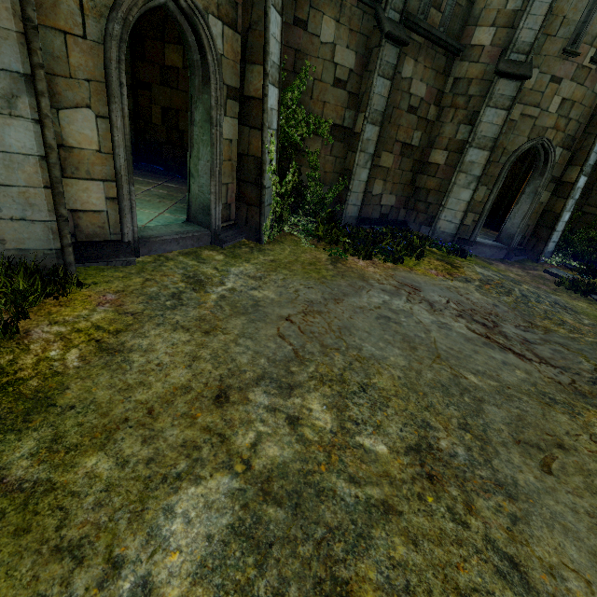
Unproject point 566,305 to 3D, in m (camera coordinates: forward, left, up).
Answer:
(8.05, -7.23, -0.19)

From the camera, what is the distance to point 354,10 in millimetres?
7707

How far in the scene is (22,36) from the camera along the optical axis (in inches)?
127

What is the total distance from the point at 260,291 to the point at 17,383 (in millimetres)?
3266

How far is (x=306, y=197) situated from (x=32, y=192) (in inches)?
255

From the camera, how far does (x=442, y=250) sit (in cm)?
973

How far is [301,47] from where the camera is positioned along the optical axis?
7.45 m

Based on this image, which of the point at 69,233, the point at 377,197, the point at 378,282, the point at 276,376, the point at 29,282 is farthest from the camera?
the point at 377,197

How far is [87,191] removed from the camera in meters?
4.62

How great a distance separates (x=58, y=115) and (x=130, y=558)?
5186mm

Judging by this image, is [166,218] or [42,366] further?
[166,218]

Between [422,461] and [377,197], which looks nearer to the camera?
[422,461]

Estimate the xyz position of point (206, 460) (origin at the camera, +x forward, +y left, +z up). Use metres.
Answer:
(2.42, 0.75, -1.31)

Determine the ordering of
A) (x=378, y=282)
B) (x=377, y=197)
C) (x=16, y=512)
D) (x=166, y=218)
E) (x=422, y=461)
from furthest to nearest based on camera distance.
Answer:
(x=377, y=197) > (x=166, y=218) > (x=378, y=282) > (x=422, y=461) > (x=16, y=512)

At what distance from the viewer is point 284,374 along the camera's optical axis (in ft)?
11.3

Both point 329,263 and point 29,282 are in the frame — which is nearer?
point 29,282

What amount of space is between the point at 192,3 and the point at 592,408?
813cm

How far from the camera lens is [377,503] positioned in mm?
2320

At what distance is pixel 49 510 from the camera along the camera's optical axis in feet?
6.37

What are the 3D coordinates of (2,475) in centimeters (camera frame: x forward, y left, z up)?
(206, 204, -122)

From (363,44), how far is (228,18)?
4.64 m

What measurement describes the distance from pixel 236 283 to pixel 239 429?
3.07 m

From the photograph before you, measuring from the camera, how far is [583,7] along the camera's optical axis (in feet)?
28.1
